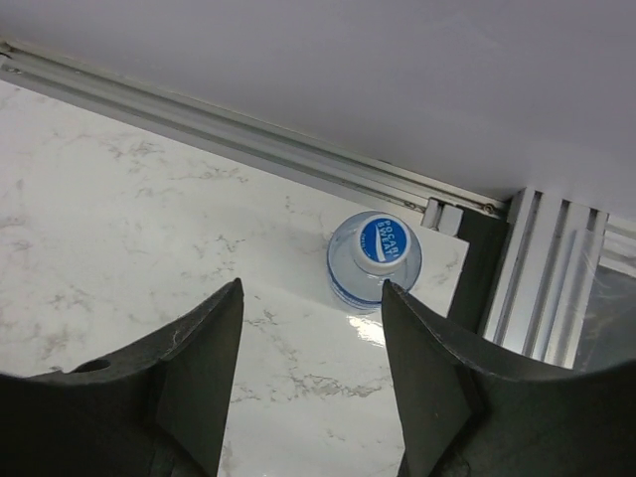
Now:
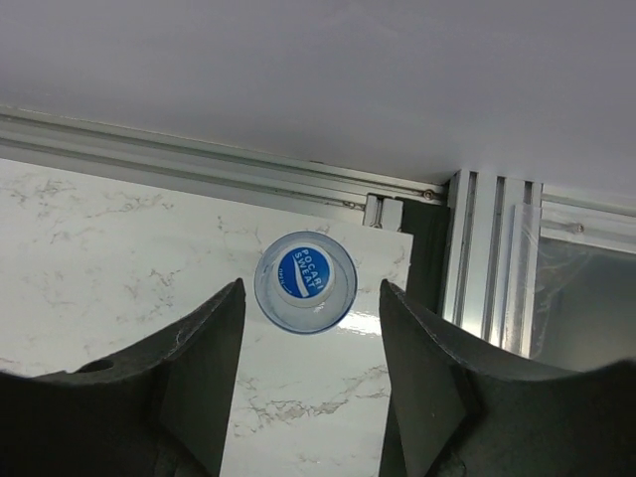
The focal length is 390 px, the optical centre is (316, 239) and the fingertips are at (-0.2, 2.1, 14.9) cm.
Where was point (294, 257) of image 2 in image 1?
[377, 226]
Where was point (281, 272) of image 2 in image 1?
[363, 237]
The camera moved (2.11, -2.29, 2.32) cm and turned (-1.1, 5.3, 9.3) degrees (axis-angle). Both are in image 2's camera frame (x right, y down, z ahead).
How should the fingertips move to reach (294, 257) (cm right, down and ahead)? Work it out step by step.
Match in image 1: (377, 226)
Lens distortion: small
Without the rotation = (377, 226) rotated by (1.1, -5.3, -9.3) degrees = (337, 212)
Parallax in y = 212 - 257 = -45 px
Pixels from centre = 212 - 239 = -27 px
Depth = (focal length * move down - pixels from centre * move ahead) / parallax = (390 * (-2.29) - (-27) * 2.32) / (-45) = (-893.1 - (-62.64)) / (-45) = -830.46 / (-45) = 18.5 cm
Right of the camera = (x - centre x) * depth / focal length = (294 - 316) * 18.5 / 390 = -1.0 cm
Down from the camera = (y - centre y) * depth / focal length = (257 - 239) * 18.5 / 390 = 0.9 cm
Offset = (right, down, depth) - fingertips = (-1.0, 0.9, 18.5) - (-0.2, 2.1, 14.9) = (-0.8, -1.2, 3.6) cm
Would closing now pinch that exact spot? no
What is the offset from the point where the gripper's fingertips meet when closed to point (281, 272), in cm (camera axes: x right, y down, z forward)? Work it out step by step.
Match in image 1: (363, 237)
Lens distortion: small
Without the rotation = (363, 237) rotated by (1.1, -5.3, -9.3) degrees = (325, 225)
Parallax in y = 225 - 272 = -47 px
Pixels from centre = 225 - 239 = -14 px
Depth = (focal length * move down - pixels from centre * move ahead) / parallax = (390 * (-2.29) - (-14) * 2.32) / (-47) = (-893.1 - (-32.48)) / (-47) = -860.62 / (-47) = 18.3 cm
Right of the camera = (x - centre x) * depth / focal length = (281 - 316) * 18.3 / 390 = -1.6 cm
Down from the camera = (y - centre y) * depth / focal length = (272 - 239) * 18.3 / 390 = 1.5 cm
Offset = (right, down, depth) - fingertips = (-1.6, 1.5, 18.3) - (-0.2, 2.1, 14.9) = (-1.4, -0.6, 3.4) cm
Would closing now pinch that exact spot? no
